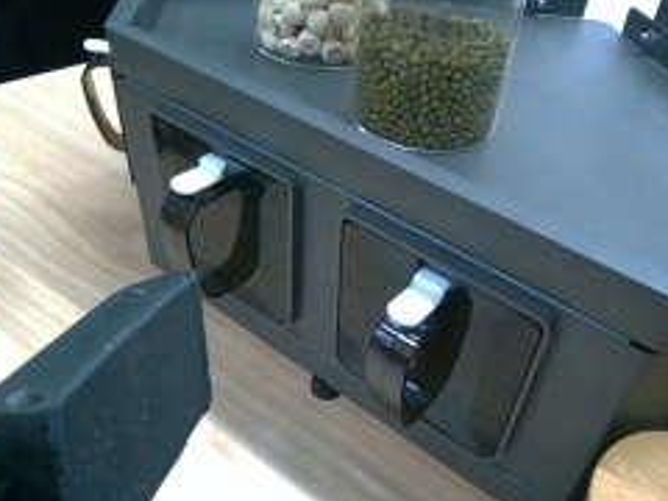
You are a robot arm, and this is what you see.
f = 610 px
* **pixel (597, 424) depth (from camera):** 150 millimeters
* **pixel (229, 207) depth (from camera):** 212 millimeters
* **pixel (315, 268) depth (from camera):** 202 millimeters
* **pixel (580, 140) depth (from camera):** 214 millimeters
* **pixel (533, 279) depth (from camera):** 144 millimeters
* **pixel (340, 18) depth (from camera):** 238 millimeters
